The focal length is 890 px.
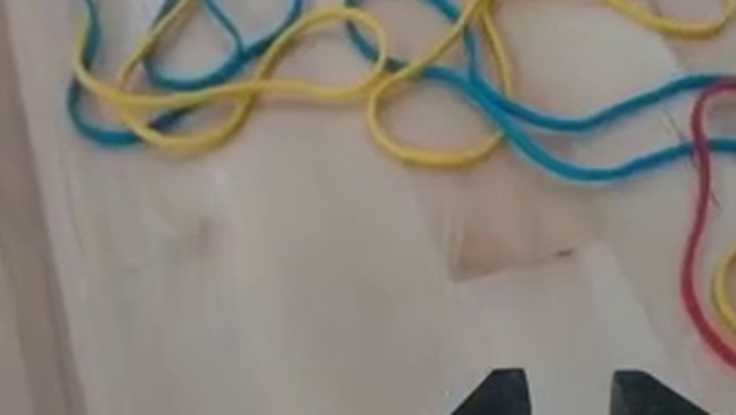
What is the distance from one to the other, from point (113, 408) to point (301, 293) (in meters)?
0.048

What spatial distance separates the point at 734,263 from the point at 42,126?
0.597 feet

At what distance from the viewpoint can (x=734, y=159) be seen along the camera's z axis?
239mm

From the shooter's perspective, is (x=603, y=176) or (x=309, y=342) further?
(x=603, y=176)

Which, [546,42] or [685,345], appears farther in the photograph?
[546,42]

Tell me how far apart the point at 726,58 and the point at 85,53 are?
18.3cm

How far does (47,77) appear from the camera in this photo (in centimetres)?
24.6

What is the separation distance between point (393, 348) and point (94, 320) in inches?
2.70

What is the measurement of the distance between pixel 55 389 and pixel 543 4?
0.171 m

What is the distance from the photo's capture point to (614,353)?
0.683 ft

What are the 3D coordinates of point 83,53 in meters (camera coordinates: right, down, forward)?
(-0.074, -0.040, 0.248)

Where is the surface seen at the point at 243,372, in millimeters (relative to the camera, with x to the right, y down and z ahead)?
(-27, 38, 205)

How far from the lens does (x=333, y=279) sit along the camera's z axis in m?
0.218

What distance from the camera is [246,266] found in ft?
0.718

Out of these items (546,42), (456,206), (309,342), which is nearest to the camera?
(309,342)

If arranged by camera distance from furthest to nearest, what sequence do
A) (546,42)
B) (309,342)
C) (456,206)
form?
(546,42)
(456,206)
(309,342)

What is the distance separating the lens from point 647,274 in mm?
220

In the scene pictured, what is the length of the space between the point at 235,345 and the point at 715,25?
17.1 centimetres

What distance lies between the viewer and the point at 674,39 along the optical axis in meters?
0.261

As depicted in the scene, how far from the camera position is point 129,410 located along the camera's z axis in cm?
20.0

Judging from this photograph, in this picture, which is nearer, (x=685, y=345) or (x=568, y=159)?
(x=685, y=345)

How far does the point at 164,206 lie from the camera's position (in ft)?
0.745

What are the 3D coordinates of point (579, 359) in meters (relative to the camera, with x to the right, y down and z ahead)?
(0.051, 0.037, 0.208)
